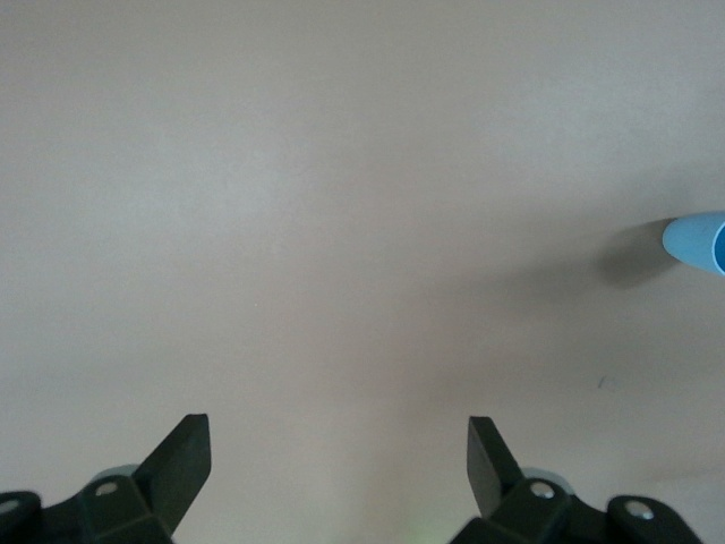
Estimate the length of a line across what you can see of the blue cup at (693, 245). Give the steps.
Real span: about 6.4 cm
Opposite edges: (693, 214), (693, 265)
Apparent span = 265 - 214 = 51 px
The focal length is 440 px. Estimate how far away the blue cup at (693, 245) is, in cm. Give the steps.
Depth = focal length * real span / apparent span = 440 * 6.4 / 51 = 55.2 cm
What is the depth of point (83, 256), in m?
0.588
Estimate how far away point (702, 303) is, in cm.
59.5
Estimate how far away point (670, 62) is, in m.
0.541
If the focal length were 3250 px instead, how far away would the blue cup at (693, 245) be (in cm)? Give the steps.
Depth = focal length * real span / apparent span = 3250 * 6.4 / 51 = 407.8 cm
